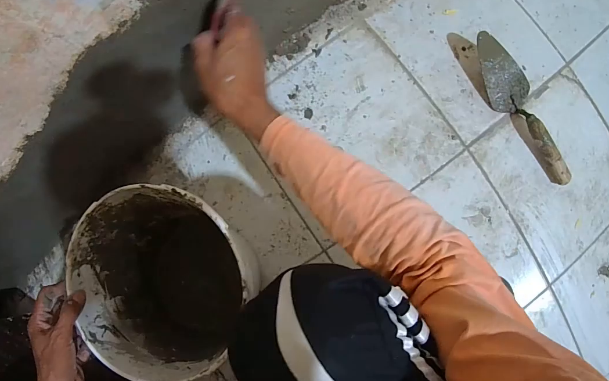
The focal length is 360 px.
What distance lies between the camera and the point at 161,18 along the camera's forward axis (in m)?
0.390

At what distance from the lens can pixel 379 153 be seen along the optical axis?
23.29 inches

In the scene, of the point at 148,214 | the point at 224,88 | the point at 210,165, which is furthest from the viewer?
the point at 210,165

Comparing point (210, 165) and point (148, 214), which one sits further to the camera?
point (210, 165)

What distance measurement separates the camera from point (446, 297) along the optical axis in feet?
0.927

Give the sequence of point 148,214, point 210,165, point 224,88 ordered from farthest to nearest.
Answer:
point 210,165, point 148,214, point 224,88

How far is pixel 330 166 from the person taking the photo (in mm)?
344

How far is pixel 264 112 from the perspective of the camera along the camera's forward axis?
0.361m

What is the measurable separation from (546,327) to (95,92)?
83.8 cm

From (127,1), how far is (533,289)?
0.743 m

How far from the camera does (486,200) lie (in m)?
0.558

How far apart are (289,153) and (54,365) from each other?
0.366 metres

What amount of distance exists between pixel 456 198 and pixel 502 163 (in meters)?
0.107

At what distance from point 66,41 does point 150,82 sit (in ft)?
0.602

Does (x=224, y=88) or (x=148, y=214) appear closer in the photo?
(x=224, y=88)

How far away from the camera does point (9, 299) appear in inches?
30.17

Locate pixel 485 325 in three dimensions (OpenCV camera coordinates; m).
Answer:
(0.139, 0.103, 0.235)

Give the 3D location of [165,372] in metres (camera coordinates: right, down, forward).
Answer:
(-0.171, 0.227, 0.380)

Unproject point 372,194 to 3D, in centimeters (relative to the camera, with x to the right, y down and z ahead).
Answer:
(6.5, 0.4, 33.9)

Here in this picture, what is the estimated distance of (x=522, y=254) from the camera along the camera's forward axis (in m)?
0.540

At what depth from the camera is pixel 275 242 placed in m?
0.609

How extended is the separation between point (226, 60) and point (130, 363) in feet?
1.256
